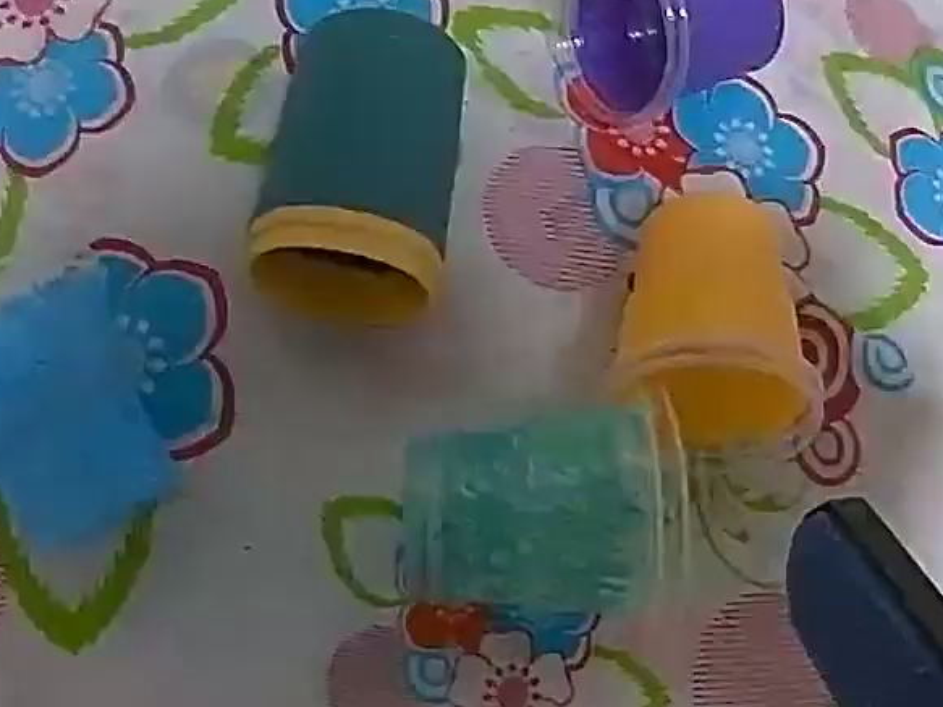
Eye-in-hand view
Question: If pixels are streamed from the bottom row upward, does the purple cup at pixel x=673, y=34 arrive after the blue cup at pixel x=59, y=423?
Answer: yes

Question: Would a person facing the camera see the blue cup at pixel x=59, y=423 to the left of the purple cup at pixel x=673, y=34?
Answer: no

Question: Which way does the orange cup at pixel x=714, y=317 slide in the picture if it's pulled toward the blue cup at pixel x=59, y=423, left or right?
Answer: left

